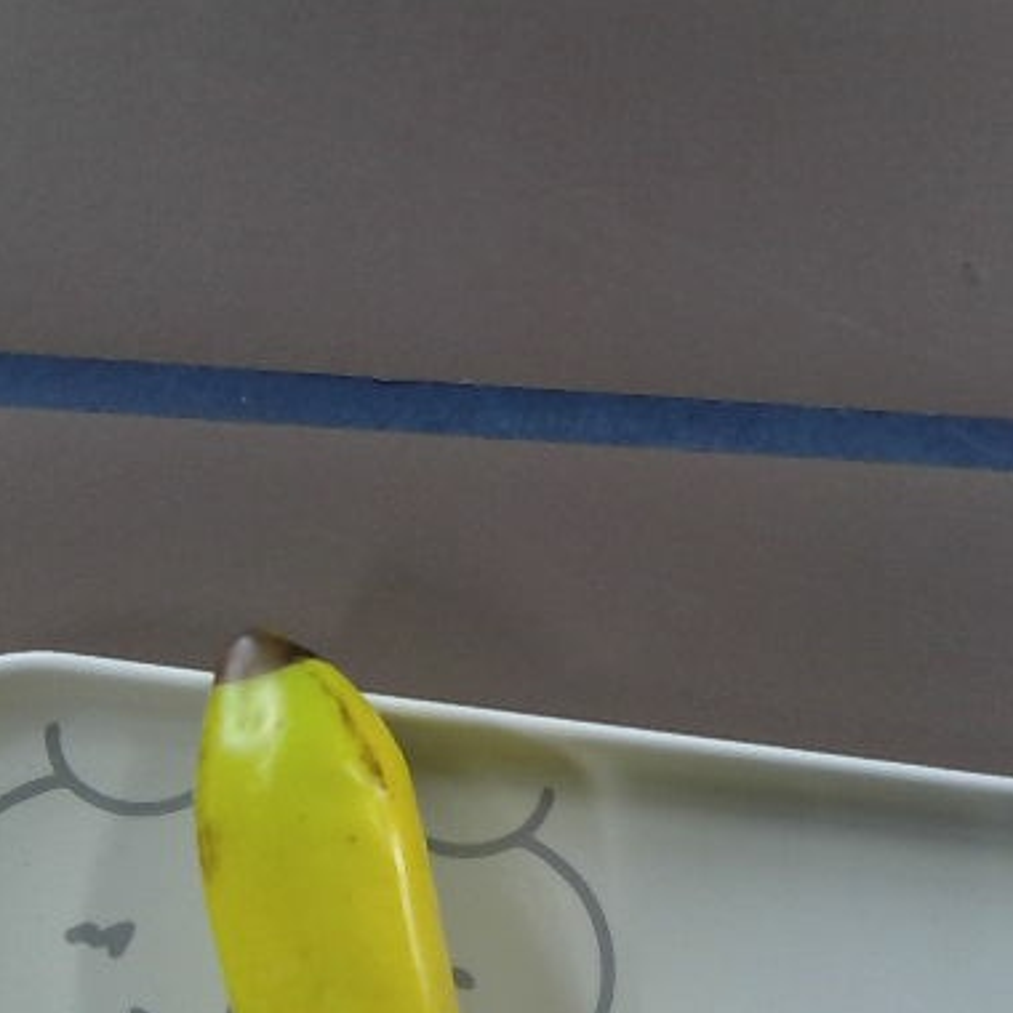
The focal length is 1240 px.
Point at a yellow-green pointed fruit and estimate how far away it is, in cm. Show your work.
Pixel: (315, 870)
Opposite edges: (221, 961), (438, 916)
Size in pixels = √((438 − 221)² + (961 − 916)²) = 222 px
Real size ≈ 3.1 cm
Distance from the camera = focal length × real size ÷ size in pixels = 1240 × 3.1 ÷ 222 = 17.3 cm
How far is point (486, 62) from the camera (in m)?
0.23
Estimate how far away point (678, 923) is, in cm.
20.8
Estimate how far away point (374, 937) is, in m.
0.17
